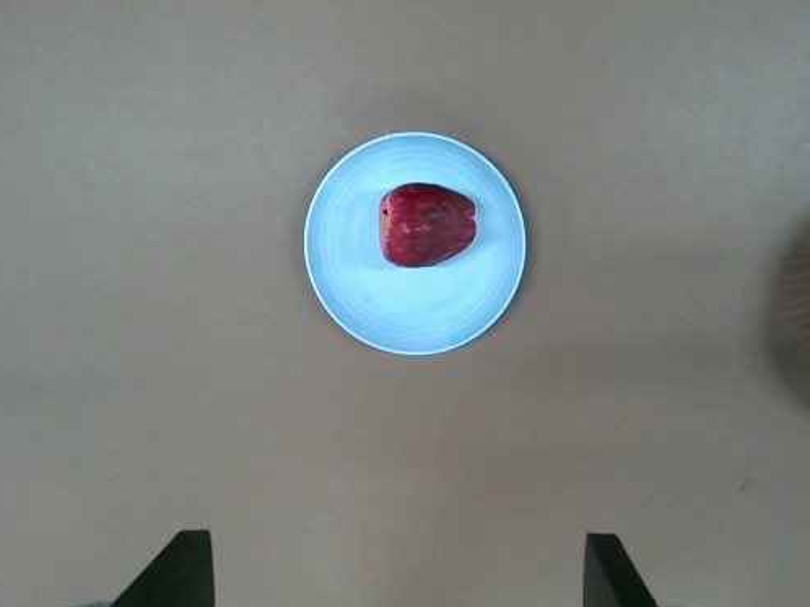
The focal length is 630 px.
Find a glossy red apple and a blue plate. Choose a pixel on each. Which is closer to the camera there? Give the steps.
Glossy red apple: pixel (426, 220), depth: about 50.9 cm
Blue plate: pixel (426, 310), depth: about 59.5 cm
Compare the depths: 50.9 < 59.5
Closer: glossy red apple
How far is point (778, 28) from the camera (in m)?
0.544
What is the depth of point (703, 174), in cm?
57.2
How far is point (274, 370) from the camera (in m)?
0.618
